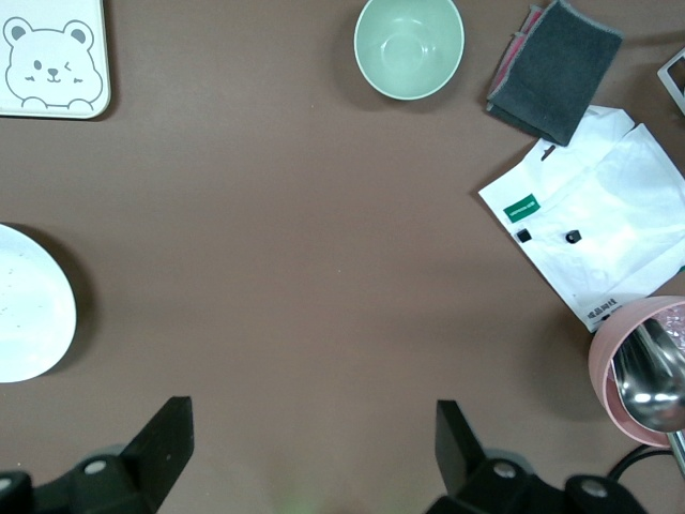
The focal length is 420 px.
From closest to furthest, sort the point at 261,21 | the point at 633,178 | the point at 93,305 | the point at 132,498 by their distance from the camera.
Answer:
the point at 132,498 → the point at 261,21 → the point at 633,178 → the point at 93,305

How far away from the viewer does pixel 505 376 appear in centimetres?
60.2

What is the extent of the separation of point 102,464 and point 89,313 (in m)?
0.555

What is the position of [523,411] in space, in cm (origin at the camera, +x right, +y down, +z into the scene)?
(26.7, 22.9, 61.5)

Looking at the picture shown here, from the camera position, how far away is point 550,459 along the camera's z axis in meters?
0.635

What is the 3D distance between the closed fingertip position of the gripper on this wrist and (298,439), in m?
0.512

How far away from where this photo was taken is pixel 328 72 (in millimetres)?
505

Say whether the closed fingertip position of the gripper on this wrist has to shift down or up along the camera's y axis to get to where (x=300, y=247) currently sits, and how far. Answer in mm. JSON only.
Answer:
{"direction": "up", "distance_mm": 74}

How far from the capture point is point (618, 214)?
53.8 centimetres

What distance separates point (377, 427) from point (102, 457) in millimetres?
562

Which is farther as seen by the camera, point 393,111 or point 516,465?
point 393,111

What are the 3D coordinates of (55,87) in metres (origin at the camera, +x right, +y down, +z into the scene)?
(-0.357, -0.211, 0.504)

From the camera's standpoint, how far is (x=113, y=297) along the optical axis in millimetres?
571

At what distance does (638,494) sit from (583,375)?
236 mm

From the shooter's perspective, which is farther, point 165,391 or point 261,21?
point 165,391

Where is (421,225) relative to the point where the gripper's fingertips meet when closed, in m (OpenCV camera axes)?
(0.111, -0.104, 0.385)

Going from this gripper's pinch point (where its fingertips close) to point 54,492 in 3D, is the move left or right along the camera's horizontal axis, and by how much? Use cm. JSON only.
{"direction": "left", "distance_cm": 6.1}

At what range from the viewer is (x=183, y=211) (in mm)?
543

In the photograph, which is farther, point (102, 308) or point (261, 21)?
point (102, 308)

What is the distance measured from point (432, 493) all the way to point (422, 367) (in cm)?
21.9

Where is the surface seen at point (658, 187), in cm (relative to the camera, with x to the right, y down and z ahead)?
(40.4, -9.1, 52.8)

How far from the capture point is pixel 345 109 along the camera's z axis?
51.5 centimetres

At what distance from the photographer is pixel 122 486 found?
0.098 meters

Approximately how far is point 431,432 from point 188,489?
0.390m

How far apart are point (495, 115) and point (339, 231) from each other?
244mm

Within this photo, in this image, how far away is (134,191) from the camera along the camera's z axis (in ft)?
1.762

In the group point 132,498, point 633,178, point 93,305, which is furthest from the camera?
point 93,305
